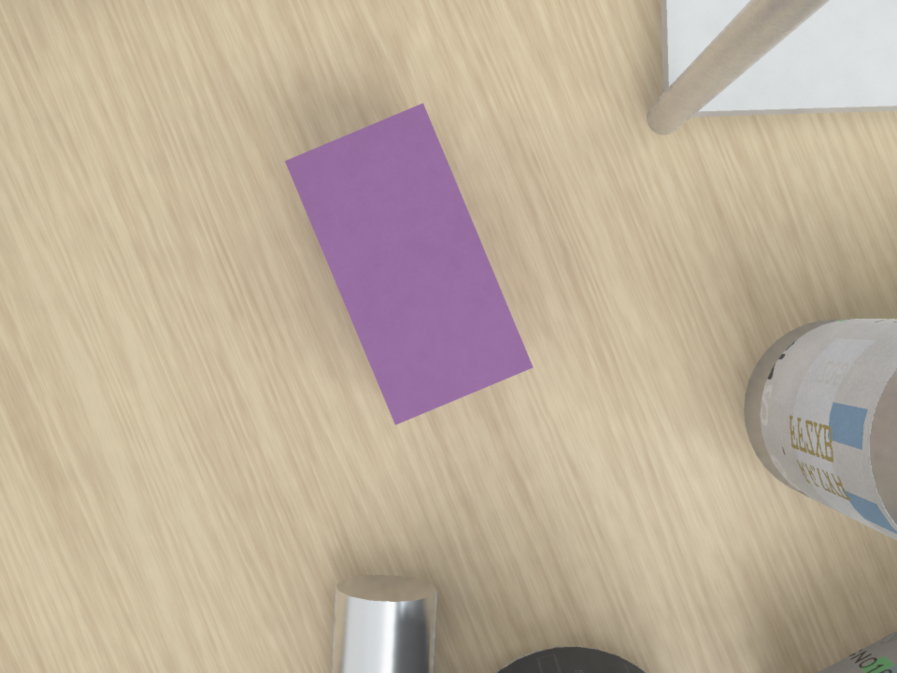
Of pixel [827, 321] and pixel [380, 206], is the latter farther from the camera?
no
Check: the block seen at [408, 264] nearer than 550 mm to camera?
yes
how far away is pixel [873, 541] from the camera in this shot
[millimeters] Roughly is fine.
282 mm
